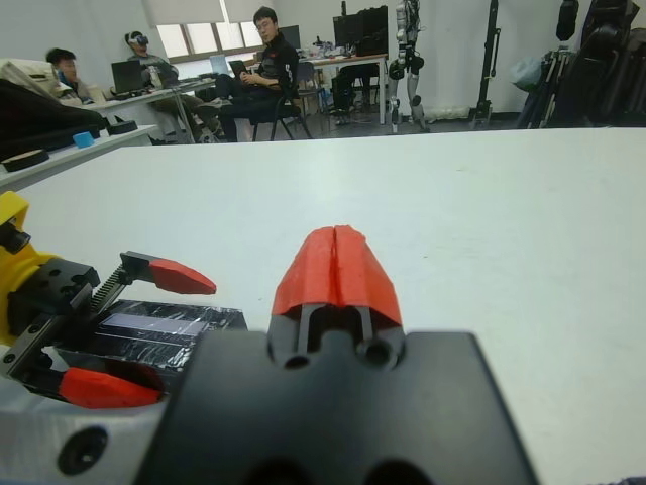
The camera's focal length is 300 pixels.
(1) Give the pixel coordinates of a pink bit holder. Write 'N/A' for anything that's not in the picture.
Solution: N/A
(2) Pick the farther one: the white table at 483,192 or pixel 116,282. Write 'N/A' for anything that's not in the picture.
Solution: The white table at 483,192
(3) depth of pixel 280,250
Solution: ~30.6cm
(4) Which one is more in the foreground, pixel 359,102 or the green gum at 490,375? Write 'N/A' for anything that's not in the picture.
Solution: N/A
